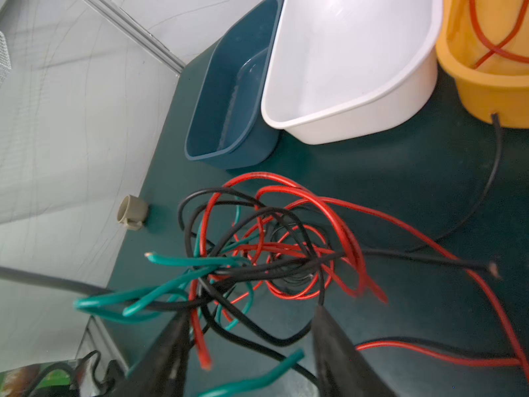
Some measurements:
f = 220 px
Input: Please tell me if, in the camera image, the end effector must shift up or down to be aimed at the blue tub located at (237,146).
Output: up
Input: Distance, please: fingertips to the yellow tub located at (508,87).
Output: 17.0 cm
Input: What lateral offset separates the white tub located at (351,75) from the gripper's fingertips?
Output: right: 12.1 cm
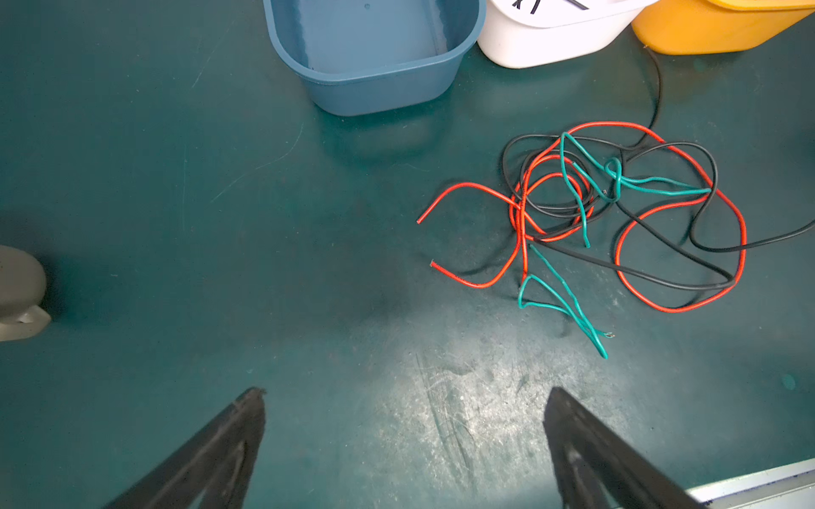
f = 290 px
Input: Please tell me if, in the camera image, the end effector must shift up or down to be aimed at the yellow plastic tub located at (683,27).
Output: up
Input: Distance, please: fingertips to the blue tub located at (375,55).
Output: 28.9 cm
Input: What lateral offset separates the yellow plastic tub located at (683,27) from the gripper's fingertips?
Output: right: 25.3 cm
